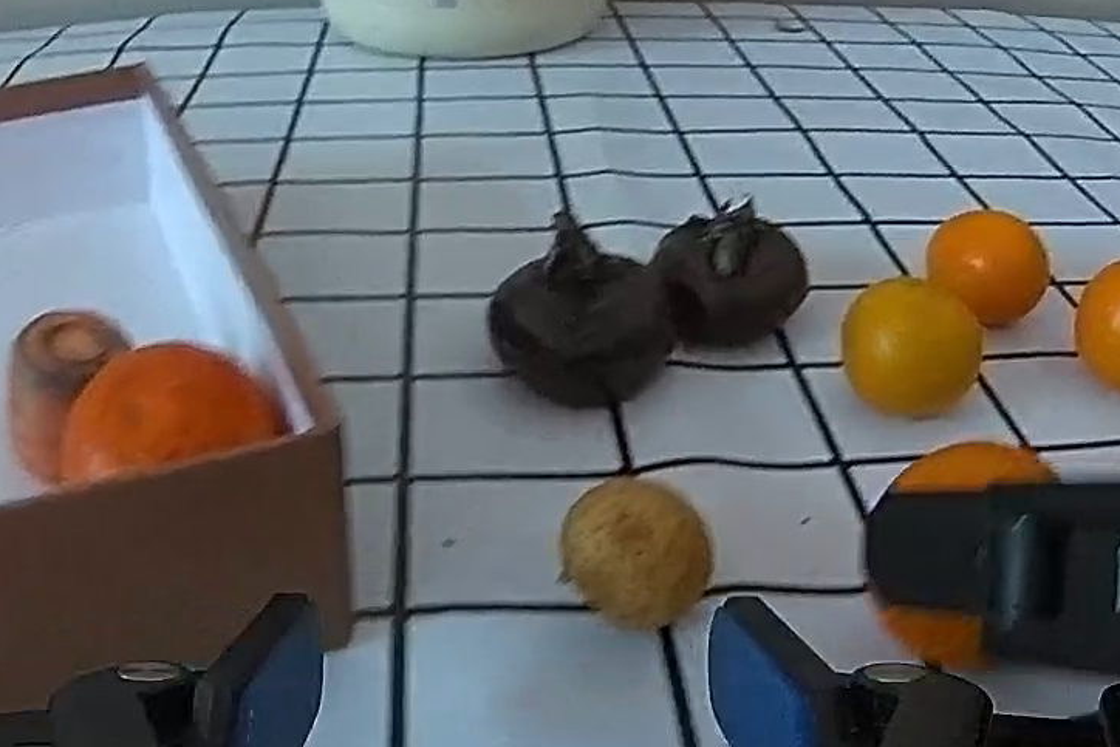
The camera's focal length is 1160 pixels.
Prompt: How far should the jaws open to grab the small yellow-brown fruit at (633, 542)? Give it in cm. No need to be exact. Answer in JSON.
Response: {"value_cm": 3}

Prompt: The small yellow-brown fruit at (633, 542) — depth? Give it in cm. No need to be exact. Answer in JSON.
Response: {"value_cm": 19}

